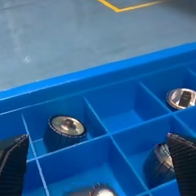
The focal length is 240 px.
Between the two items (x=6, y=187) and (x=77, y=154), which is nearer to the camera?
(x=6, y=187)

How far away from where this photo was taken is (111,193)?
127 millimetres

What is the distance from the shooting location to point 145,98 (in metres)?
0.21

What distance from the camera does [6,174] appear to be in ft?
0.23

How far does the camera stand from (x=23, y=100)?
0.552 ft

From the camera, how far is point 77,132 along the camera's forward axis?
0.592 ft

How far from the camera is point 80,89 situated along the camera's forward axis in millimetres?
190

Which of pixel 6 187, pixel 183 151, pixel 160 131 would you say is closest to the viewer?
pixel 6 187

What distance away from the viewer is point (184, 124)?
185 millimetres

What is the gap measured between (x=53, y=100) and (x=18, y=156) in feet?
0.33

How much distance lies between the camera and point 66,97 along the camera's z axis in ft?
0.61

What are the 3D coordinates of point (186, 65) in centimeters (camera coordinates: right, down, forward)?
(7.9, -2.9, 22.6)

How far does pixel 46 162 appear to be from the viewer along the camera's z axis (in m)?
0.15

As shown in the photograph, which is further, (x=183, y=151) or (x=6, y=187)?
(x=183, y=151)

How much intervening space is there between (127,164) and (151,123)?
40mm

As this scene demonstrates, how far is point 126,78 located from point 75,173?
0.292ft

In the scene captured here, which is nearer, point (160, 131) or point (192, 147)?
point (192, 147)

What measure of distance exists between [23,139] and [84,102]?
10.3 cm

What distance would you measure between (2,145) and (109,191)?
2.79 inches

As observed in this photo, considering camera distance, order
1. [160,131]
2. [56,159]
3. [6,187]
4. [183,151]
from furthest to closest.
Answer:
[160,131], [56,159], [183,151], [6,187]

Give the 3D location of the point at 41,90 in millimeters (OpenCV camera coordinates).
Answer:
(-42, -6, 172)

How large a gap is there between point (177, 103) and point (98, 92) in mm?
70

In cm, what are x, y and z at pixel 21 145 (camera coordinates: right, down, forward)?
(-3.0, 1.9, 9.0)
